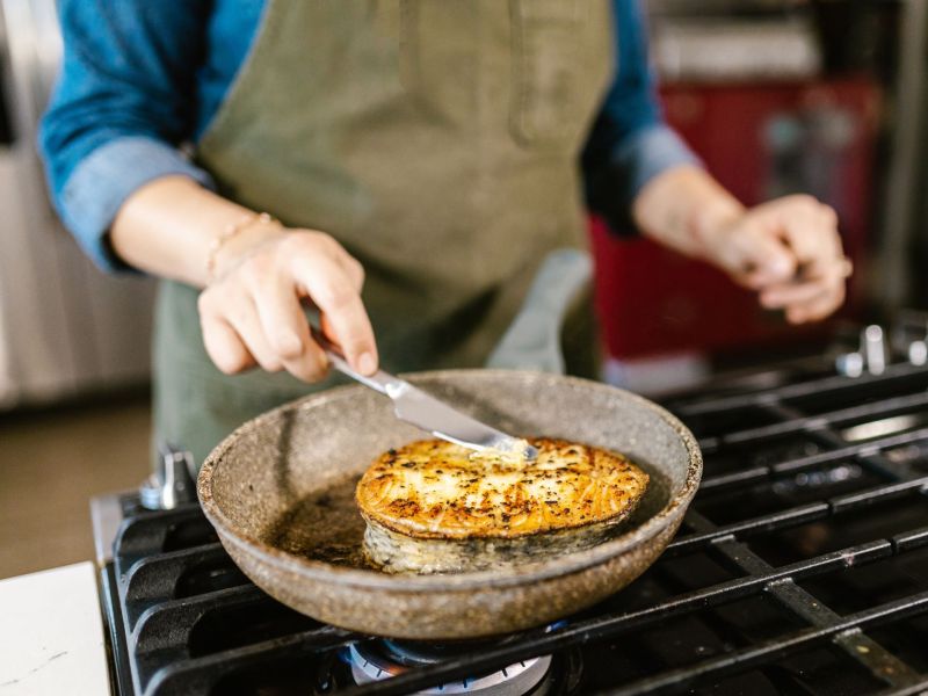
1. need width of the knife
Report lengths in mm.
Just about 20mm.
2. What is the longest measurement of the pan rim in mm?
Around 235mm long.
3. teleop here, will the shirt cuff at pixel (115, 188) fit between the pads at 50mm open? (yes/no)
no
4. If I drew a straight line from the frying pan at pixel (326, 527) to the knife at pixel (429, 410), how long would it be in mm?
Close to 94mm.
